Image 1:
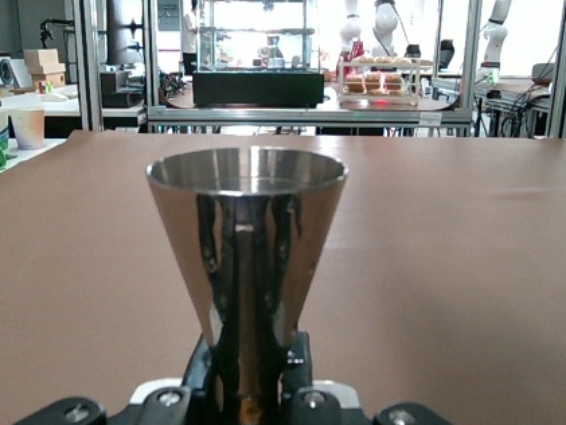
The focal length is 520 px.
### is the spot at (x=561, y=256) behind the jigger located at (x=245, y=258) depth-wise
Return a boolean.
true

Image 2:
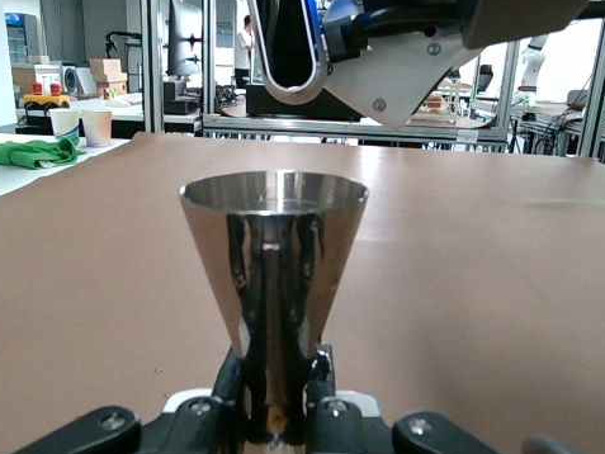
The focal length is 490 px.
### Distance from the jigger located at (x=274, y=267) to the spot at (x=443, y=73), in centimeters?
16.5cm

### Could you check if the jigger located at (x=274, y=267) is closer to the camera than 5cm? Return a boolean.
false

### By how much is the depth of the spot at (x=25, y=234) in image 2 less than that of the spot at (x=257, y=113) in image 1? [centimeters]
125.8cm

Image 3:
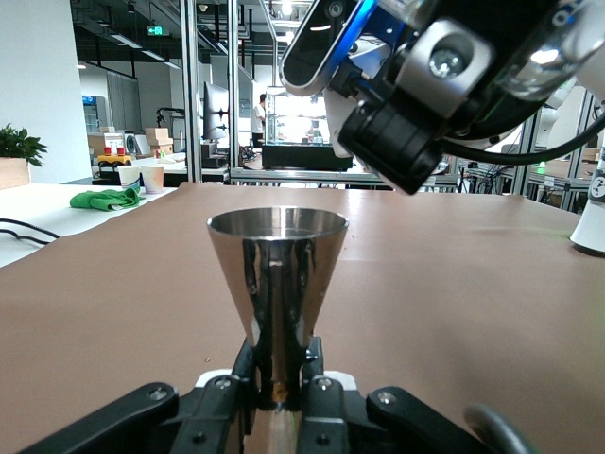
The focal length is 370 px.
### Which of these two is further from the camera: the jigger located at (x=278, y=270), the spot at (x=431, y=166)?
the spot at (x=431, y=166)

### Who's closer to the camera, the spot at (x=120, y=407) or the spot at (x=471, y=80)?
the spot at (x=120, y=407)

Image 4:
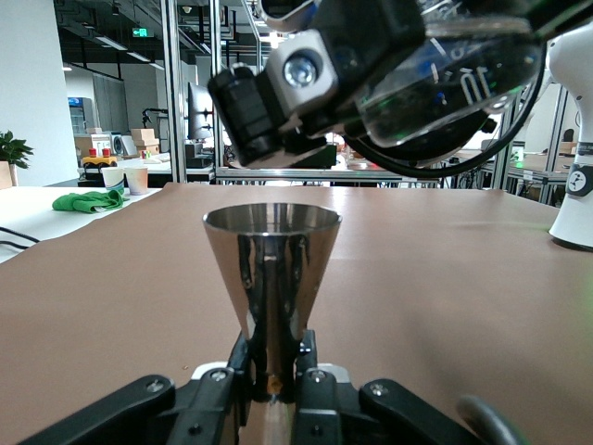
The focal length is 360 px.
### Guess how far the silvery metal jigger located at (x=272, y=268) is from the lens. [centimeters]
10.3cm

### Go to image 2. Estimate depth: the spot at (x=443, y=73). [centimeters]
22.5cm

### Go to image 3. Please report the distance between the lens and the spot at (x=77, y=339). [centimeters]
35.2cm

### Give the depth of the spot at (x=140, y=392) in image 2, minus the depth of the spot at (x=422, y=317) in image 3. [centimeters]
-10.8cm

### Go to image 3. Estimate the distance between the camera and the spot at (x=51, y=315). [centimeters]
39.4cm

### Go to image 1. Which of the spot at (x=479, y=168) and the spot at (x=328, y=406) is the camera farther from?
the spot at (x=479, y=168)

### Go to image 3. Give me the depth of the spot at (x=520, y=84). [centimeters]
17.2cm

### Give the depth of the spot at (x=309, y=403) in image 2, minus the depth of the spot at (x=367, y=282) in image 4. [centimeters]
-36.8cm

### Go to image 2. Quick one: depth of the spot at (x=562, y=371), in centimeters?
34.8cm

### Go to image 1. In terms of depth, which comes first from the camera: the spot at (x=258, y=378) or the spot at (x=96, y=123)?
the spot at (x=258, y=378)

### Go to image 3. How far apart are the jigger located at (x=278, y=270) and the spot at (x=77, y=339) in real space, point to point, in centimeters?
34.2cm

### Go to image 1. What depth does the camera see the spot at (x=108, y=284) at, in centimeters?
48.3cm

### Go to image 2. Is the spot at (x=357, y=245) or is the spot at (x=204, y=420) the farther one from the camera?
the spot at (x=357, y=245)

